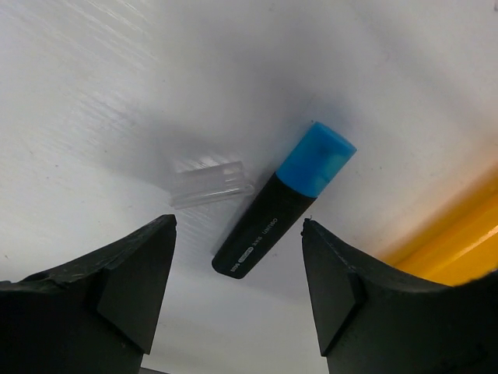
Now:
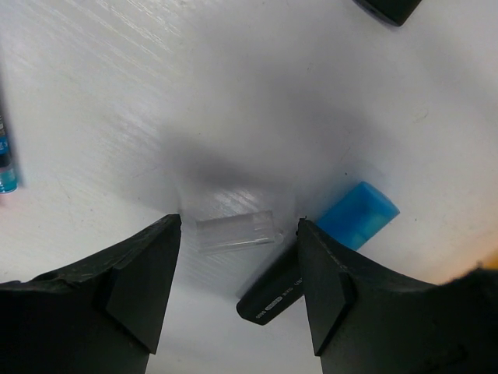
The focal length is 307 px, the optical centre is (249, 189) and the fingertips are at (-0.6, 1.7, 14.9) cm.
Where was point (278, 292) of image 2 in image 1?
[248, 243]
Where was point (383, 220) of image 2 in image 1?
[341, 159]
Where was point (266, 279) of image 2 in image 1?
[238, 230]
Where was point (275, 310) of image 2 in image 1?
[248, 262]
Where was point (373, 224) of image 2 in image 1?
[333, 164]
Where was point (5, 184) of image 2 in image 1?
out of view
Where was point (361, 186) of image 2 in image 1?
[316, 127]
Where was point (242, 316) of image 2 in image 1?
[218, 271]
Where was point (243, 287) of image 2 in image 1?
[217, 243]
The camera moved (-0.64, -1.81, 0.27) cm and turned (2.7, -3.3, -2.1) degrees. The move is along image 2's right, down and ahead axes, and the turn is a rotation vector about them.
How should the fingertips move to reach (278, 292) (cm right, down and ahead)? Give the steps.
Match in image 1: (248, 243)
Lens distortion: small
Corrected for the turn = (248, 243) rotated by (-2.7, 3.3, 2.1) degrees = (264, 258)
Shift in y = 258 - 292 = -34 px
Pixels from centre = 258 - 189 = 69 px
Depth = (focal length · move down - pixels from centre · move ahead) / shift = (307 · (-1.81) - 69 · 0.27) / (-34) = (-555.67 - 18.63) / (-34) = -574.3 / (-34) = 16.9 cm
Right of the camera = (x - centre x) · depth / focal length = (278 - 249) · 16.9 / 307 = 1.6 cm
Down from the camera = (y - centre y) · depth / focal length = (292 - 189) · 16.9 / 307 = 5.7 cm
Offset = (right, down, depth) - fingertips = (1.6, 5.7, 16.9) - (-0.6, 1.7, 14.9) = (2.2, 4.0, 2.0) cm
Between the fingers? no
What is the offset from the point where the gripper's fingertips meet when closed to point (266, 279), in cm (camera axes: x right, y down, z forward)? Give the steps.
Match in image 1: (238, 230)
Lens distortion: small
Corrected for the turn = (238, 230) rotated by (-2.7, 3.3, 2.1) degrees = (254, 245)
Shift in y = 245 - 279 = -34 px
Pixels from centre = 245 - 189 = 56 px
Depth = (focal length · move down - pixels from centre · move ahead) / shift = (307 · (-1.81) - 56 · 0.27) / (-34) = (-555.67 - 15.12) / (-34) = -570.79 / (-34) = 16.8 cm
Right of the camera = (x - centre x) · depth / focal length = (266 - 249) · 16.8 / 307 = 0.9 cm
Down from the camera = (y - centre y) · depth / focal length = (279 - 189) · 16.8 / 307 = 4.9 cm
Offset = (right, down, depth) - fingertips = (0.9, 4.9, 16.8) - (-0.6, 1.7, 14.9) = (1.5, 3.2, 1.9) cm
Between the fingers? no
